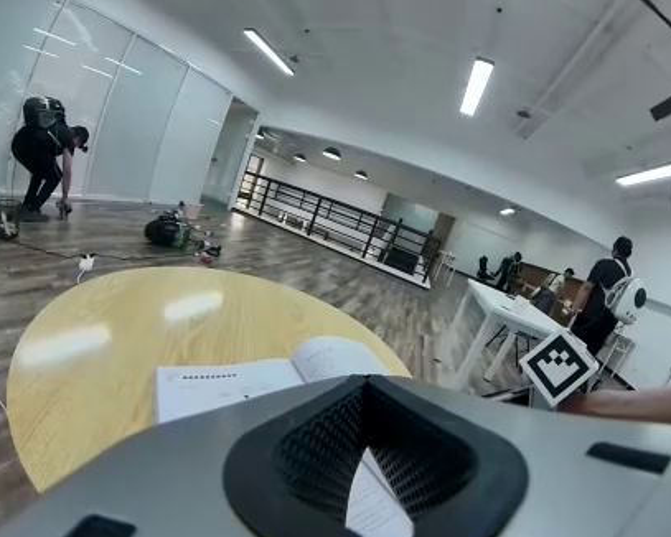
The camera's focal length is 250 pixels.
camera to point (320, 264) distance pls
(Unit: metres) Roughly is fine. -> 3.7 metres.
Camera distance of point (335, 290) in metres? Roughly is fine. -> 2.9 metres.
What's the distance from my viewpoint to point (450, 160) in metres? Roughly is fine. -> 4.1 metres.
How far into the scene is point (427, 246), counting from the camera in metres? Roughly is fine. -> 5.0 metres.
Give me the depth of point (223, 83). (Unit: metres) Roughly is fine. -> 3.8 metres.
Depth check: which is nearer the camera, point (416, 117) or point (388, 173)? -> Point (416, 117).
